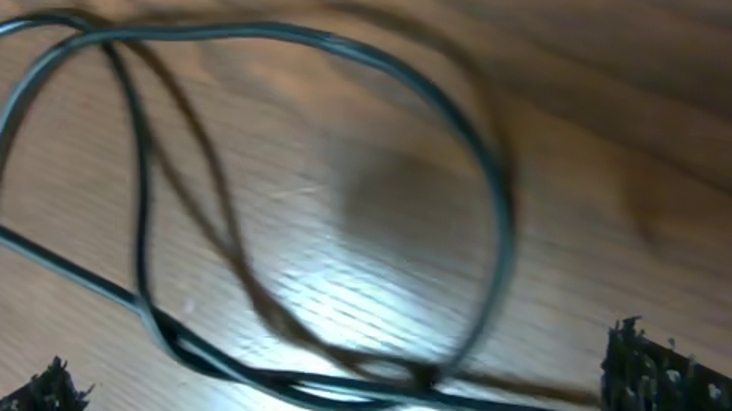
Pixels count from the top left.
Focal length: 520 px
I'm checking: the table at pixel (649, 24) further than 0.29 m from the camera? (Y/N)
N.
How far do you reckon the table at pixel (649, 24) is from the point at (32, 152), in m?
0.199 m.
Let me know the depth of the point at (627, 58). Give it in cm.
12.9 cm.
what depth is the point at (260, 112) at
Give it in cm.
15.6 cm.
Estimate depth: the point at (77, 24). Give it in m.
0.171 m.
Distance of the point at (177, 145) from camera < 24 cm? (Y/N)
Y.
